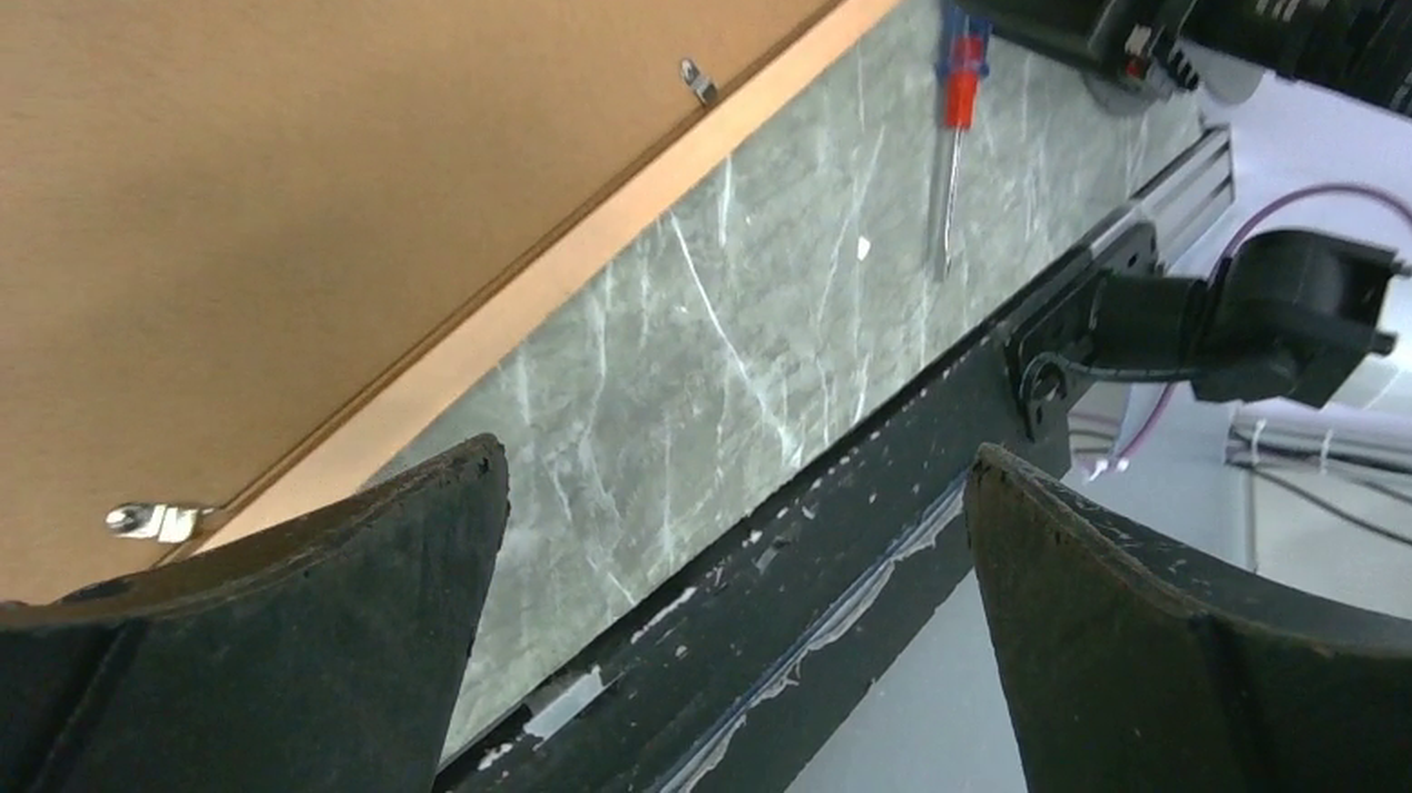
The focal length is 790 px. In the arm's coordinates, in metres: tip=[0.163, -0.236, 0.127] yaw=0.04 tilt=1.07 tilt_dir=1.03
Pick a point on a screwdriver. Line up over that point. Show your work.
Screwdriver: pixel (970, 53)
Going straight down, the gripper lands at: (470, 402)
Error right in the picture ~ 0.231 m
Error up in the picture ~ 0.150 m
Picture right, in the arm's axes = (cos(yaw), sin(yaw)) = (cos(0.04), sin(0.04)) = (0.999, 0.040)
Picture up, in the arm's axes = (-sin(yaw), cos(yaw)) = (-0.040, 0.999)
Move = error right * picture right + error up * picture up = 0.231 * (0.999, 0.040) + 0.150 * (-0.040, 0.999) = (0.225, 0.159) m
Target = tip + move = (0.163, -0.236) + (0.225, 0.159) = (0.388, -0.077) m
Length of the move = sqrt(0.225**2 + 0.159**2) = 0.276 m
Lined up before the move (within 0.02 m)? 0.276 >= 0.02, so no
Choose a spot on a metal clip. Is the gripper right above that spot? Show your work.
Metal clip: pixel (156, 521)
Going straight down, the gripper lands at: (470, 402)
Error right in the picture ~ -0.076 m
Error up in the picture ~ -0.022 m
Picture right, in the arm's axes = (cos(yaw), sin(yaw)) = (cos(0.04), sin(0.04)) = (0.999, 0.040)
Picture up, in the arm's axes = (-sin(yaw), cos(yaw)) = (-0.040, 0.999)
Move = error right * picture right + error up * picture up = -0.076 * (0.999, 0.040) + (-0.022) * (-0.040, 0.999) = (-0.075, -0.025) m
Target = tip + move = (0.163, -0.236) + (-0.075, -0.025) = (0.088, -0.261) m
Length of the move = sqrt((-0.075)**2 + (-0.025)**2) = 0.079 m
Lined up (within 0.02 m)? 0.079 >= 0.02, so no
